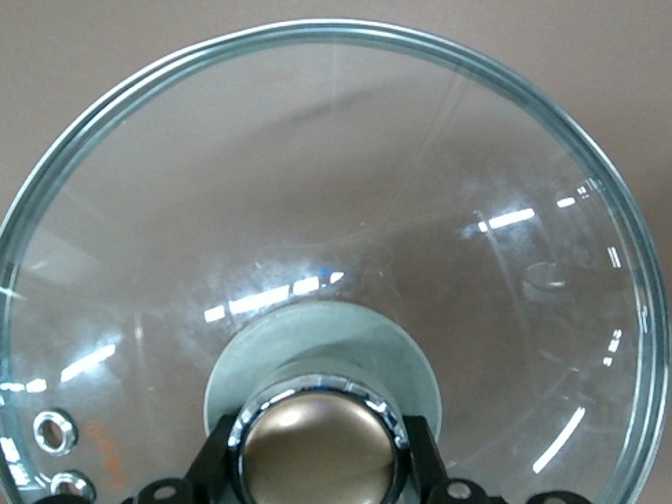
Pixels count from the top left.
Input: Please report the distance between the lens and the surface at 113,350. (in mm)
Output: 189 millimeters
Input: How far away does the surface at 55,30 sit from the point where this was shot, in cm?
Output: 33.9 centimeters
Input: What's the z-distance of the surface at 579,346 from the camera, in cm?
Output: 19.5 centimeters
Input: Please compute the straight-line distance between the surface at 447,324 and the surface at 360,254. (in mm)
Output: 50 millimeters
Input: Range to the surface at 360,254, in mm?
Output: 207 millimeters
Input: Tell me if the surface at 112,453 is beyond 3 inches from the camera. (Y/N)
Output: Y
